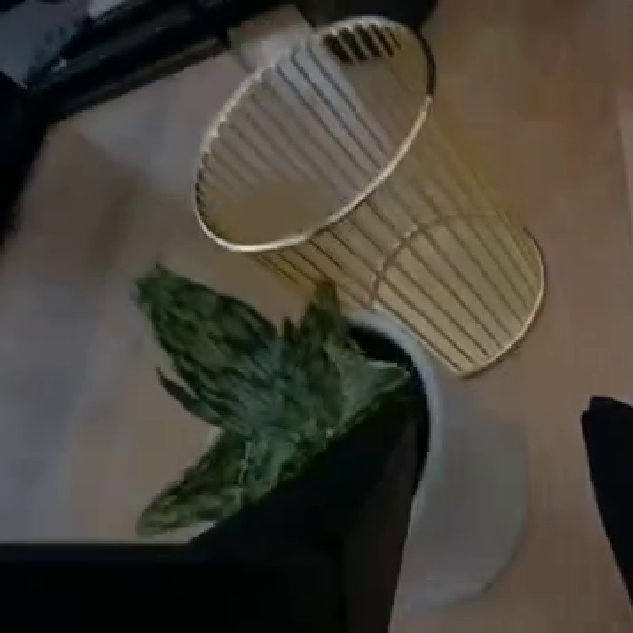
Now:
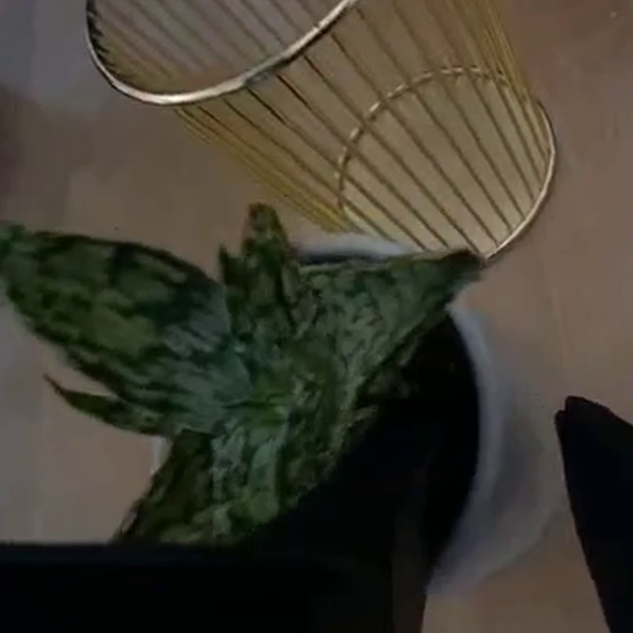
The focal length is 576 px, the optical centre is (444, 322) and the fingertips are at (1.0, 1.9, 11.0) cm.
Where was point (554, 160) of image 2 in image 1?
[543, 290]
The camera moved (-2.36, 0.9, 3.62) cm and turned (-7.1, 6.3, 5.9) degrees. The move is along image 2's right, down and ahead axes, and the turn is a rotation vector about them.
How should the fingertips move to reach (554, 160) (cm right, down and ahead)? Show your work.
Match in image 1: (543, 290)
Lens distortion: small
With the camera's turn undone = (543, 290) rotated by (7.1, -6.3, -5.9) degrees = (472, 212)
Parallax in x = 472 − 554 = -82 px
Pixels from centre = 472 − 444 = 28 px
Depth = (focal length × move right − pixels from centre × move ahead) ÷ parallax = (576 × (-2.36) − 28 × 3.62) ÷ (-82) = (-1359.36 − 101.36) ÷ (-82) = -1460.72 ÷ (-82) = 17.8 cm
Right of the camera = (x − centre x) × depth ÷ focal length = (554 − 444) × 17.8 ÷ 576 = 3.4 cm
Down from the camera = (y − centre y) × depth ÷ focal length = (160 − 322) × 17.8 ÷ 576 = -5.0 cm
Offset = (right, down, depth) − fingertips = (3.4, -5.0, 17.8) − (1.0, 1.9, 11.0) = (2.4, -6.9, 6.8) cm
Would closing now pinch that exact spot? no
